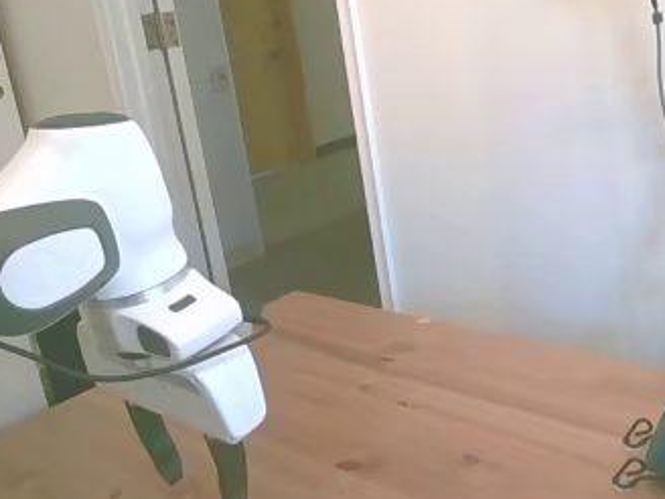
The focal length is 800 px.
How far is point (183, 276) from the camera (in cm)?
62.3
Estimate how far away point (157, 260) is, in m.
0.604
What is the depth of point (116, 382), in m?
0.690
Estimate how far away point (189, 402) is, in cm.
62.5
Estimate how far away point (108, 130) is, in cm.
57.0
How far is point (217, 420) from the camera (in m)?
0.609
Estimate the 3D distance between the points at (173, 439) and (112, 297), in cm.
19.2
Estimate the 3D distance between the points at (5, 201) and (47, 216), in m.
0.029
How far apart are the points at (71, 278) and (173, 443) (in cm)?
25.5
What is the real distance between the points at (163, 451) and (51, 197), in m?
0.290
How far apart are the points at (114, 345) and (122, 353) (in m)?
0.022
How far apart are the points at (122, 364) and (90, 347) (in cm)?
4.5
